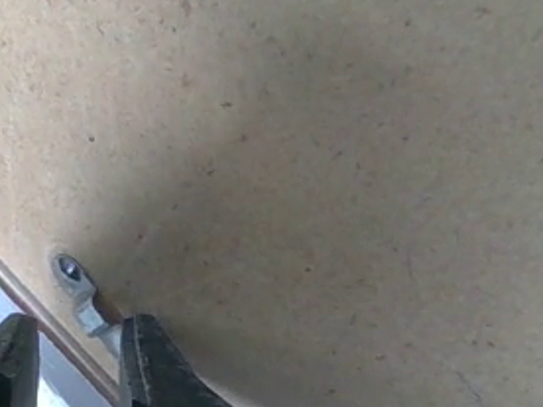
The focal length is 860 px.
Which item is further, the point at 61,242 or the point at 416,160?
the point at 61,242

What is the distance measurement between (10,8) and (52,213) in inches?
1.45

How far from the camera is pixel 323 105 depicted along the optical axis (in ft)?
0.37

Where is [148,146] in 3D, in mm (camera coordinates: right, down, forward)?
(-19, -9, 128)

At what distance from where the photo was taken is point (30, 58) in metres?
0.13

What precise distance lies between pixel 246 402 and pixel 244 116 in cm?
5.4

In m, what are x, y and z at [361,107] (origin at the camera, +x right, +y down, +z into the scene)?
(0.010, -0.012, 0.110)

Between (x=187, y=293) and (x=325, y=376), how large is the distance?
0.084ft

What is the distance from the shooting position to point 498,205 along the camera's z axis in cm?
10.8

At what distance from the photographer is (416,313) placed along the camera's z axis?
122 millimetres

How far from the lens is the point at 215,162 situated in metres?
0.12

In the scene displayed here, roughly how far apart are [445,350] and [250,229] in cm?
3.2

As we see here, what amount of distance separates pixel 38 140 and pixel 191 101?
0.03 metres

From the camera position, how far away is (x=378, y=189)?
0.11 metres

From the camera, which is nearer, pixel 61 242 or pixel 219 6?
pixel 219 6

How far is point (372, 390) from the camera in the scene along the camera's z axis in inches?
5.22

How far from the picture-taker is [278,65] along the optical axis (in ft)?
0.37

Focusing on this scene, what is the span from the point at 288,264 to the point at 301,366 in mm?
19

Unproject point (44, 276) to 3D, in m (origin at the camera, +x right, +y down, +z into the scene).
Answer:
(-0.043, 0.014, 0.156)

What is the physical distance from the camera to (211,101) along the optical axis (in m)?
0.12
